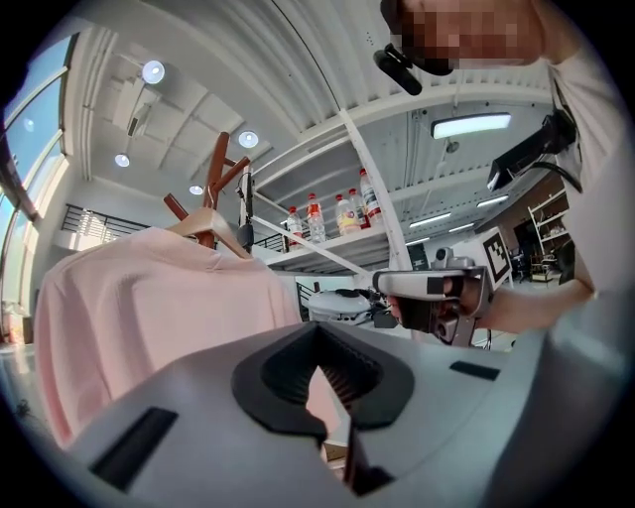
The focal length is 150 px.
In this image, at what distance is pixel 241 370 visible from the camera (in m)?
0.05

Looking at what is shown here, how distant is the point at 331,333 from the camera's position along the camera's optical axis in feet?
0.29

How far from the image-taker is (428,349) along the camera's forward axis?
0.189 feet

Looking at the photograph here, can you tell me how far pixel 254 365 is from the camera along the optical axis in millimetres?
53

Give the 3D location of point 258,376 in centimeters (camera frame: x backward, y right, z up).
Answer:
(-4.7, -2.4, -4.8)

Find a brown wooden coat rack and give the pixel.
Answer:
[216,164]

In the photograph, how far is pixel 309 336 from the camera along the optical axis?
9.1 centimetres

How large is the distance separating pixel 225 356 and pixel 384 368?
0.07 meters

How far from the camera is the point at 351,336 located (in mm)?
83

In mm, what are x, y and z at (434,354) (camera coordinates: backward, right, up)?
(-53, 55, -48)

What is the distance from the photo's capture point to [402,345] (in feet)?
0.22

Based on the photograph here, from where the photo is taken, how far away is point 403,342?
68 mm
